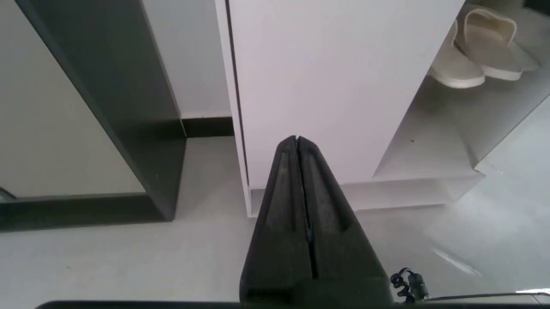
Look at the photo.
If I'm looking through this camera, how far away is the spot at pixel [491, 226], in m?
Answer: I'd say 0.665 m.
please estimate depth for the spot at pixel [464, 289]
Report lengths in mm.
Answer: 585 mm or so.
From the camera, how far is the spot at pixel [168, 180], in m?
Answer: Depth: 0.634 m.
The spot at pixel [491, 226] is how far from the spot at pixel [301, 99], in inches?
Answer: Close to 24.1 in.
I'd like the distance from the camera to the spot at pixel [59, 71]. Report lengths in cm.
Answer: Looks like 31.5 cm.
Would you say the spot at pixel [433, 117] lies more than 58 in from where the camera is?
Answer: nope
